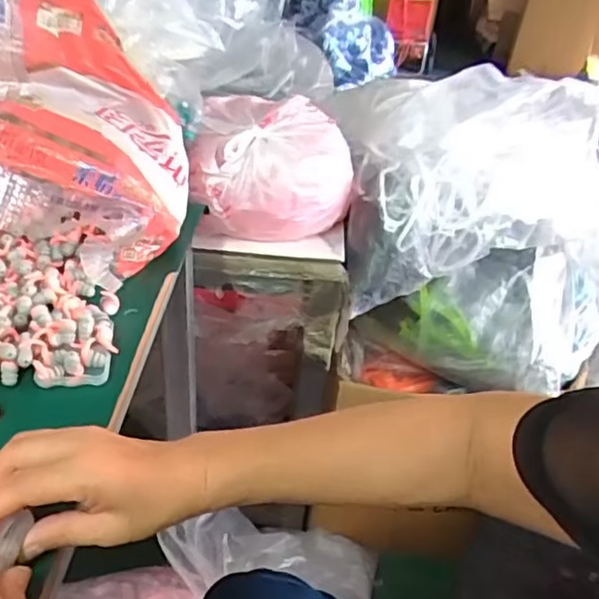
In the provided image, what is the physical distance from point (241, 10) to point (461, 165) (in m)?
0.395

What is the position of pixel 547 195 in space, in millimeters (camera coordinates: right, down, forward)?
(443, -184, 1167)

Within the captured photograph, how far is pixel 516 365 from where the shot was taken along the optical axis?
34.46 inches

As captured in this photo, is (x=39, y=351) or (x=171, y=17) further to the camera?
(x=171, y=17)

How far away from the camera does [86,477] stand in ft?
1.042

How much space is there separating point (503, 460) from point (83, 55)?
1.777 feet

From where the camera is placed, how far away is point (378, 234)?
807mm

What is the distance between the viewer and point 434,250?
0.820 m

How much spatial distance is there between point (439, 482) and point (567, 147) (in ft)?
3.015

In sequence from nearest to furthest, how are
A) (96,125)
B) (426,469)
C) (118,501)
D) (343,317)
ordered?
(118,501), (426,469), (96,125), (343,317)

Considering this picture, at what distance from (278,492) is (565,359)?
0.712 metres

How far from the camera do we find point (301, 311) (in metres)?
0.822

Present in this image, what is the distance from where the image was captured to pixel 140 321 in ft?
1.779

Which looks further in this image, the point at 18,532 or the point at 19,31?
the point at 19,31

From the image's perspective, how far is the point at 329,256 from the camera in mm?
809

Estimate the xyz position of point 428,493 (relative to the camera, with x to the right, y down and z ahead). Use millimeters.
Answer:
(83, 125, 398)

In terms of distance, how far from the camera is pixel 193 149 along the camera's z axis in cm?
77.1

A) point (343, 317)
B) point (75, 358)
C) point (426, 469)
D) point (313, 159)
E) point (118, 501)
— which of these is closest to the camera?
point (118, 501)

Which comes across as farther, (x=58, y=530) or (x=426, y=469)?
(x=426, y=469)

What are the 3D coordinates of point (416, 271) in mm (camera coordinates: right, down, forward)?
(147, -34, 802)

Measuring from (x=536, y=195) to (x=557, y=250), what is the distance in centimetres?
26.9

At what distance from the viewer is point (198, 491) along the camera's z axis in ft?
1.170

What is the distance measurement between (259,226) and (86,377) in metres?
0.363
